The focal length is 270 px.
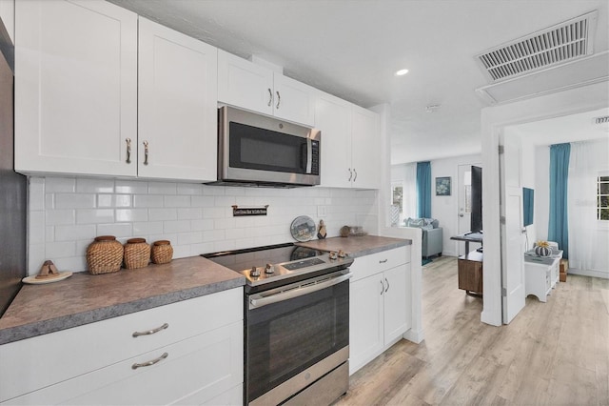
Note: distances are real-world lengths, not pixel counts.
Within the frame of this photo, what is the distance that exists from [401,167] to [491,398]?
6653mm

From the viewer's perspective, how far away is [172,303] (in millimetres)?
1142

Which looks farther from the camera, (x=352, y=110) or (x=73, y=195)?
(x=352, y=110)

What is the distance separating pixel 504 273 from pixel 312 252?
239 centimetres

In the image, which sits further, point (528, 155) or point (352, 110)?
point (528, 155)

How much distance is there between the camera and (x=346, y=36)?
1.74 m

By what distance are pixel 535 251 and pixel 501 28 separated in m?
3.78

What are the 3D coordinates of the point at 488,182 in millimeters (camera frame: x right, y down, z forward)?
(2065, -229, 3021)

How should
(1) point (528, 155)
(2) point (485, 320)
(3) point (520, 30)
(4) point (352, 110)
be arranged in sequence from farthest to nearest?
(1) point (528, 155), (2) point (485, 320), (4) point (352, 110), (3) point (520, 30)

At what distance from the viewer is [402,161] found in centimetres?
725

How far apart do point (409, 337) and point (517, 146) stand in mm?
2712

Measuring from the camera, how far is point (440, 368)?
2166 millimetres

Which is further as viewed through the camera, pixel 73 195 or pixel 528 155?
pixel 528 155

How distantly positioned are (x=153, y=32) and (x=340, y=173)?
162cm

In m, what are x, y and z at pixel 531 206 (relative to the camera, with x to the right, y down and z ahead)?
(3.84, 0.06, 4.55)

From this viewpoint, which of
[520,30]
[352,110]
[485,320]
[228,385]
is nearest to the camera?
[228,385]

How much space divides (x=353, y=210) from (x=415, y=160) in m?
4.93

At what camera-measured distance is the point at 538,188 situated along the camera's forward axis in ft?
17.6

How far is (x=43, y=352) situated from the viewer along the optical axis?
0.88 m

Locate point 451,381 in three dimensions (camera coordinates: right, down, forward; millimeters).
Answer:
(1097, 1331, 2010)

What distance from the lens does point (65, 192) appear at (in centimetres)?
141

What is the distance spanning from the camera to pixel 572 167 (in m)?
4.96

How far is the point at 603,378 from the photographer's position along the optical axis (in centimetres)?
204
